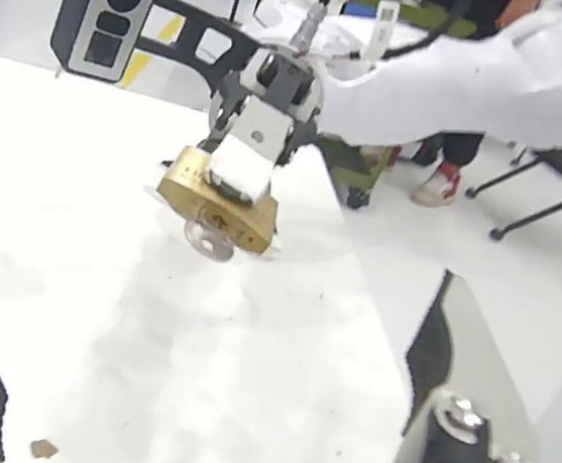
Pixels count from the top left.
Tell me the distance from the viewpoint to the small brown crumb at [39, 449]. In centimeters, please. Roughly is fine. It's about 23 cm away.
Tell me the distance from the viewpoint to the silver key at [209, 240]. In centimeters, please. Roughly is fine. It's about 18 cm away.
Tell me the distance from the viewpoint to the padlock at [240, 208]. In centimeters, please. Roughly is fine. It's about 18 cm away.
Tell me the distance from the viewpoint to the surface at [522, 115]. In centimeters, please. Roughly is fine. It's about 48 cm away.
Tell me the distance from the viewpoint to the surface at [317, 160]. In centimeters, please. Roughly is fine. It's about 71 cm away.
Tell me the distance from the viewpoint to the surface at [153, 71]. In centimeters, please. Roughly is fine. It's about 296 cm away.
